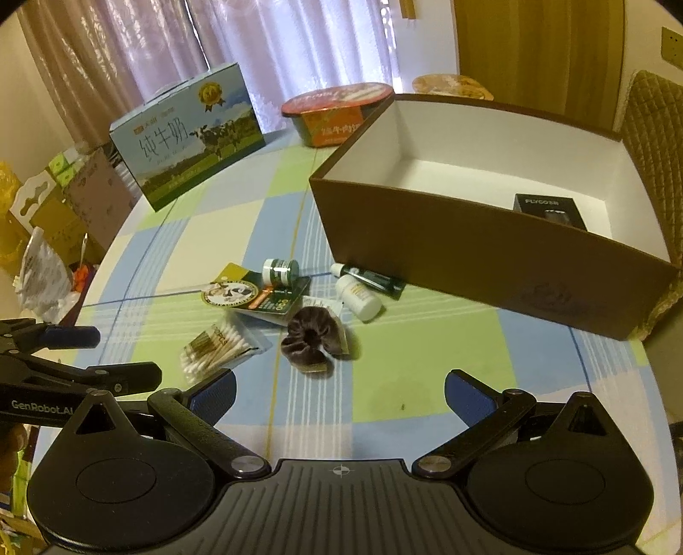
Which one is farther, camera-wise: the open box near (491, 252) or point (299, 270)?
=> point (299, 270)
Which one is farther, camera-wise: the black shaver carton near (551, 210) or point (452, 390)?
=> the black shaver carton near (551, 210)
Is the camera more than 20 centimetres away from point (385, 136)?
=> yes
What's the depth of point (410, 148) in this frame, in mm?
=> 449 millimetres
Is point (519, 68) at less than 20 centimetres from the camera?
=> no
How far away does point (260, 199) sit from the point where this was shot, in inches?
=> 19.1 inches
